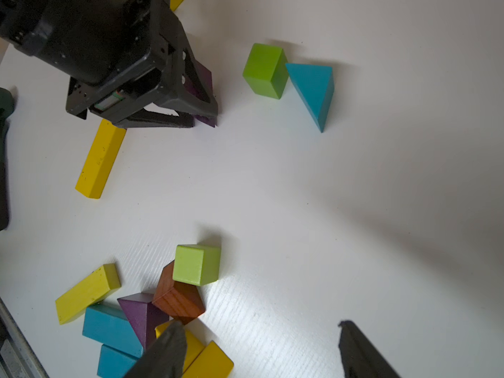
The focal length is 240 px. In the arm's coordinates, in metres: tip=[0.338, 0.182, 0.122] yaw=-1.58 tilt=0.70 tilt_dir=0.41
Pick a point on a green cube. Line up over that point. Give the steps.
Green cube: at (265, 73)
Where the gripper would land: (300, 289)
Error right in the image ≈ -0.021 m
Error up in the image ≈ 0.171 m
Image right, in the arm's axes = (cos(yaw), sin(yaw)) = (cos(-1.58), sin(-1.58)) = (-0.009, -1.000)
Image up, in the arm's axes = (-sin(yaw), cos(yaw)) = (1.000, -0.009)
Move = error right * image right + error up * image up = -0.021 * (-0.009, -1.000) + 0.171 * (1.000, -0.009) = (0.171, 0.019) m
Target = tip + move = (0.338, 0.182) + (0.171, 0.019) = (0.509, 0.201) m
Distance to move = sqrt(0.171^2 + 0.019^2) = 0.172 m
Already lined up (within 0.02 m)? 0.172 >= 0.02, so no
